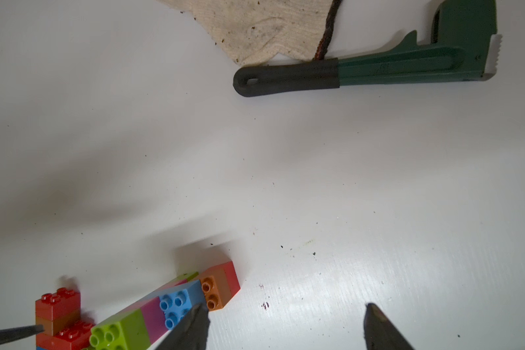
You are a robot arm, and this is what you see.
Question: Tell me whether the jaws would still fall short of the lime brick at <120, 337> once pushed 3 centimeters along their axis. Format: JSON
Answer: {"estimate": true}

Question: Teleop question: on the wrist feed, do I drive up or down to aim at the lime brick at <120, 337>? Format: JSON
Answer: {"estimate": "down"}

Question: Would you need to slide right to line up with the lime brick at <120, 337>? Format: JSON
Answer: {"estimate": false}

